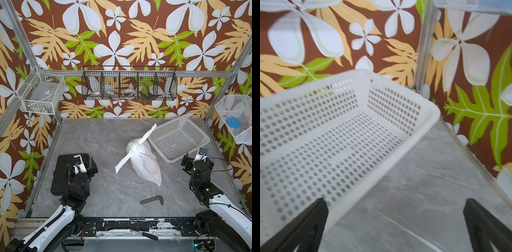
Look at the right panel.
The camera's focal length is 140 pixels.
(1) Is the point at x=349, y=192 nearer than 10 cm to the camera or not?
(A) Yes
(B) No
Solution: B
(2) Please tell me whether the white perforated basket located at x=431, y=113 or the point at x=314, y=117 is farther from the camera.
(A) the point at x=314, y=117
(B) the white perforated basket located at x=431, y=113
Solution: A
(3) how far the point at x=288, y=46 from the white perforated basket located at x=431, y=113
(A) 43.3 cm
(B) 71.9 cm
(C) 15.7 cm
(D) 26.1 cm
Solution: A
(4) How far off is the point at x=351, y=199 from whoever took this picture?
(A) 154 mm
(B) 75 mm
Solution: A
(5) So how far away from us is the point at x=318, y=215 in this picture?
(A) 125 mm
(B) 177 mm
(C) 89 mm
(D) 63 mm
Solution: C
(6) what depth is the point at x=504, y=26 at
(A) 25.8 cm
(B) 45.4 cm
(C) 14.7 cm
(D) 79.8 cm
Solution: A
